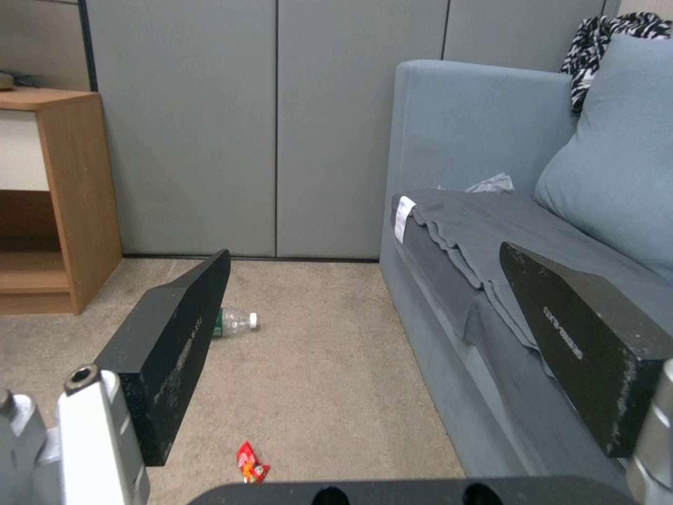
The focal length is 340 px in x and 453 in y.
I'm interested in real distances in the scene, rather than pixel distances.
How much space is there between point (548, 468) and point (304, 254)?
0.922 m

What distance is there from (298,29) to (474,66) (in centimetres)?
50.0

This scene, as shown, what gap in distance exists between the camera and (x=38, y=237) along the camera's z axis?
1033 mm

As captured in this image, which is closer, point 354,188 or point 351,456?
point 351,456

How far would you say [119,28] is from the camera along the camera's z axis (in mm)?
888

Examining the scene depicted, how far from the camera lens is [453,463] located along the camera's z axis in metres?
0.644

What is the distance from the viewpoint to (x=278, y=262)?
1.200 meters

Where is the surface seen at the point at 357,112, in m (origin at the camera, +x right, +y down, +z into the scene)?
(0.053, -0.324, 1.062)

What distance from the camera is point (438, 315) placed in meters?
0.655

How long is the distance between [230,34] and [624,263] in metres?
0.991

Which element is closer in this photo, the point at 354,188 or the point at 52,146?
the point at 52,146

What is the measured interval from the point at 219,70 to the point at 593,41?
1.115 m

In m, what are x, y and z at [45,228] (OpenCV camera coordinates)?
(-0.932, -0.053, 1.054)

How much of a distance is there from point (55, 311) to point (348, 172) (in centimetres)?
86.6

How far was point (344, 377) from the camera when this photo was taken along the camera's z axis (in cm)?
79.9

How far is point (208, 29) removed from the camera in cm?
92.0

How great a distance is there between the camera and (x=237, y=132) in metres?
1.029

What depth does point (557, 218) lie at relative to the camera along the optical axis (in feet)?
2.592

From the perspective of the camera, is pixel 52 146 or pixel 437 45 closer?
pixel 52 146

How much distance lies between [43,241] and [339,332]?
92.3cm

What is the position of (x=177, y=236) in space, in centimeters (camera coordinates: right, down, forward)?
(-53.8, -3.7, 111.4)
